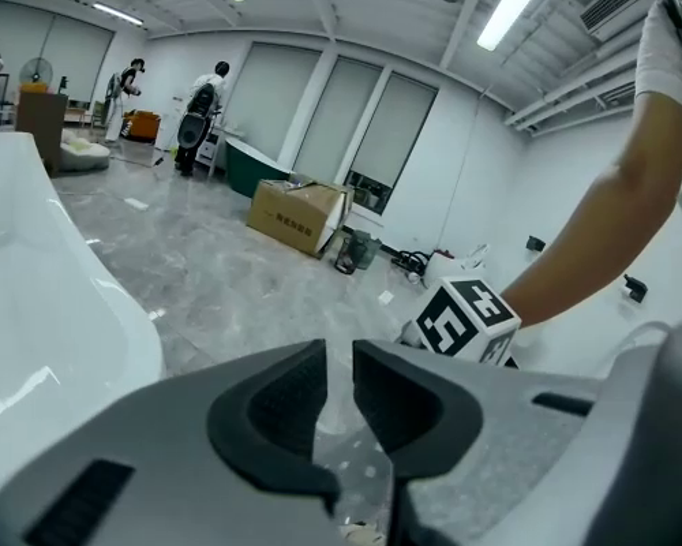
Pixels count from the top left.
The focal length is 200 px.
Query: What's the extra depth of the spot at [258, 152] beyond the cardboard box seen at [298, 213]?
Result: ~1.14m
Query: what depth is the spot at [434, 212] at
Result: ~2.82m
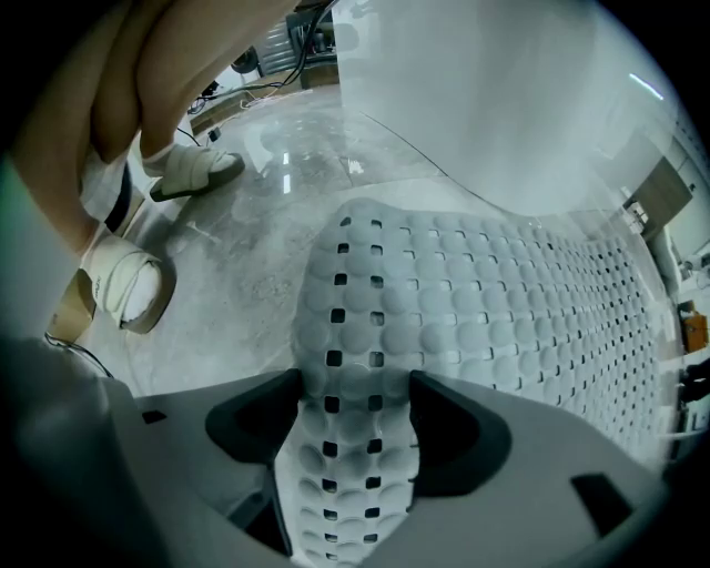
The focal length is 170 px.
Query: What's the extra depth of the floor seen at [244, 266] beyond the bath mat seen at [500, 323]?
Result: ~0.04m
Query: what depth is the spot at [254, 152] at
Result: ~0.30m
